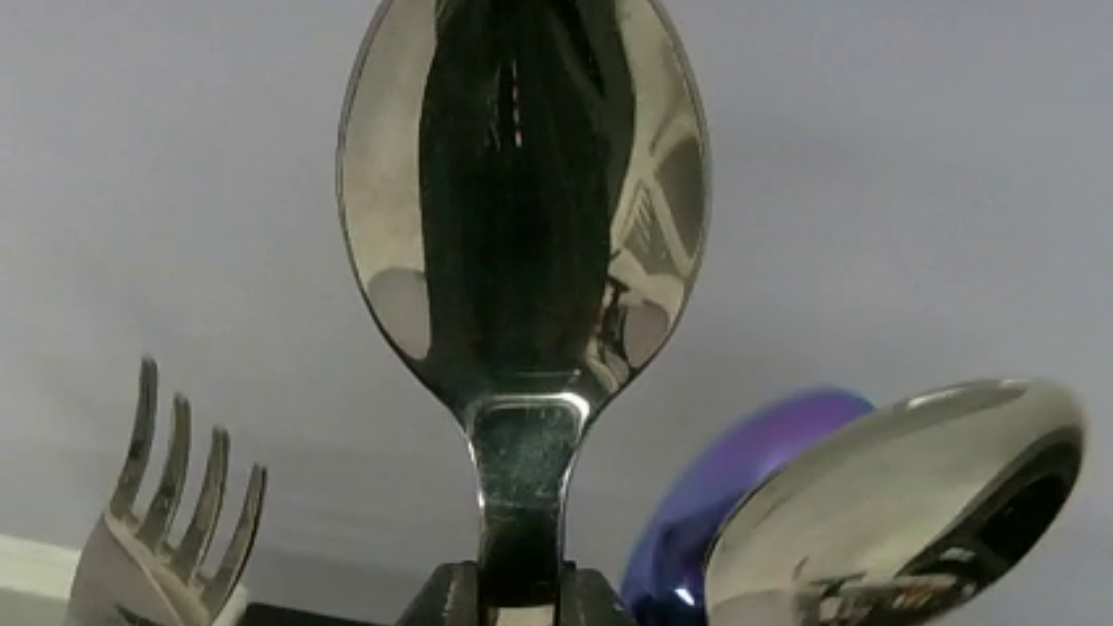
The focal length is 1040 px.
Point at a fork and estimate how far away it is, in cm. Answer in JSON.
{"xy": [145, 595], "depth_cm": 15.6}
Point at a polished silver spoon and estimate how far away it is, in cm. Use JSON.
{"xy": [522, 129], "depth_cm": 11.4}
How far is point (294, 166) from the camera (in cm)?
22.1
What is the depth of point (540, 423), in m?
0.128
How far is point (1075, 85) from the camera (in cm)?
18.0
